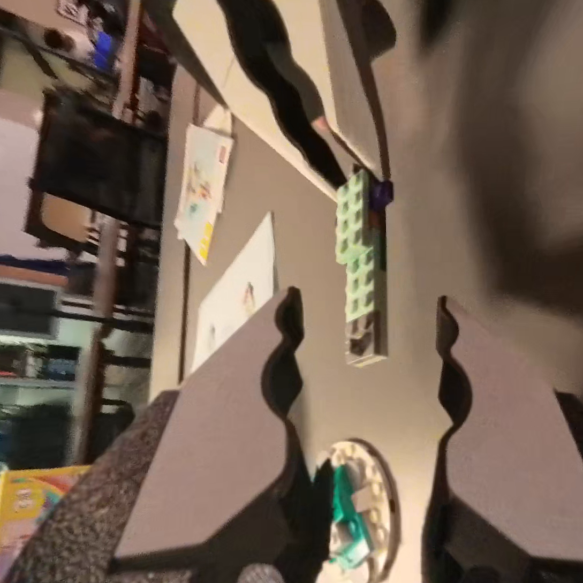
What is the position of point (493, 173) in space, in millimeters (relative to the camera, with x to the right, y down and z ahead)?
(76, -43, 153)

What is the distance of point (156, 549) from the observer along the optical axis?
6.3 cm

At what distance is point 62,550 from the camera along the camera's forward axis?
66 mm

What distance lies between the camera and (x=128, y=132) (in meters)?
2.254

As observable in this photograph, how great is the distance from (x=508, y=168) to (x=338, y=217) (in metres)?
0.064

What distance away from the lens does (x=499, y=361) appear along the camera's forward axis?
0.306ft

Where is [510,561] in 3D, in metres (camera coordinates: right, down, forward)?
(0.033, 0.040, 0.055)

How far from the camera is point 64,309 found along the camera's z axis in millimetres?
4865

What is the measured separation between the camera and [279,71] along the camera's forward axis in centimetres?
19.3

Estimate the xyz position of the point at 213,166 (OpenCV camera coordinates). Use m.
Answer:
(-0.071, -0.125, 0.489)

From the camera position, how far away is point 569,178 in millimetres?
125

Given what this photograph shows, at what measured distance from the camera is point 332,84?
155 mm

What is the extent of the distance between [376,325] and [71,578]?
0.341 ft

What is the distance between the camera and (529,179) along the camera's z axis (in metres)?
0.138
